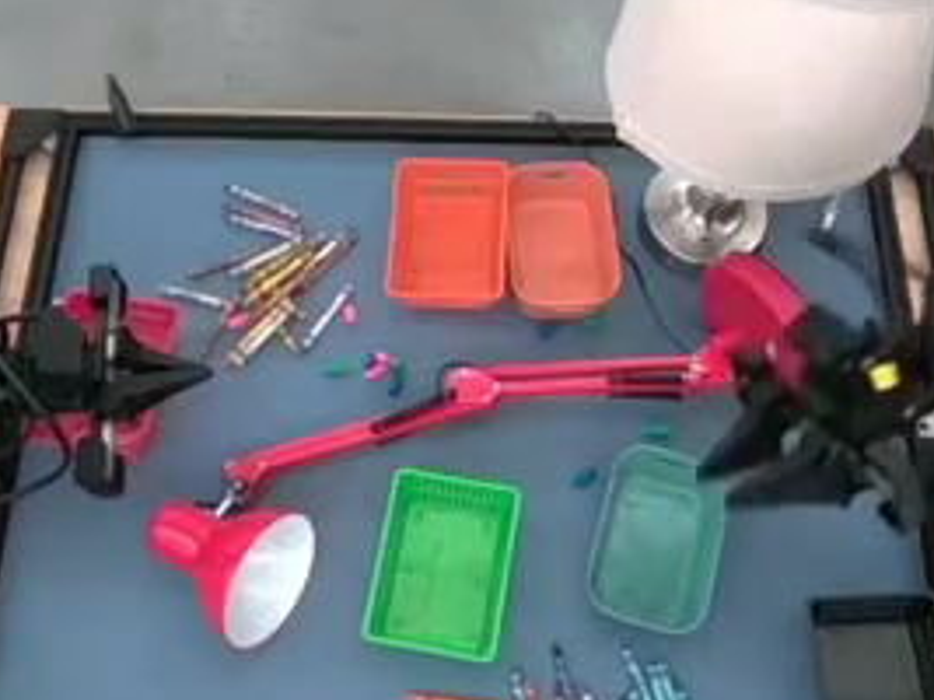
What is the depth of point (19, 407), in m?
0.872
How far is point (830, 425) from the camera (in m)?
0.723
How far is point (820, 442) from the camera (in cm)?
70.0
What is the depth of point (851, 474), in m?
0.700
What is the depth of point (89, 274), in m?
0.897
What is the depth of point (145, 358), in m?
0.887
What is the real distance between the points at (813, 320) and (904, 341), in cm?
8.2
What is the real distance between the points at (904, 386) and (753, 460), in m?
0.109
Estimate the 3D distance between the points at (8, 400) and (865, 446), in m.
0.625
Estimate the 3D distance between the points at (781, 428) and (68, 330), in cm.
51.9
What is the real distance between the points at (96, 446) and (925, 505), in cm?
58.0
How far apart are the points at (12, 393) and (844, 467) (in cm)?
61.0
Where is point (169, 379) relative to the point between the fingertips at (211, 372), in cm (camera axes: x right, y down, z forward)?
-3.1, 0.5, -1.3
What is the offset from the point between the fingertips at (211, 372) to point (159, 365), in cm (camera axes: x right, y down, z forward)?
-3.9, -0.6, -1.2
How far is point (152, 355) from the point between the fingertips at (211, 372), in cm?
4.9
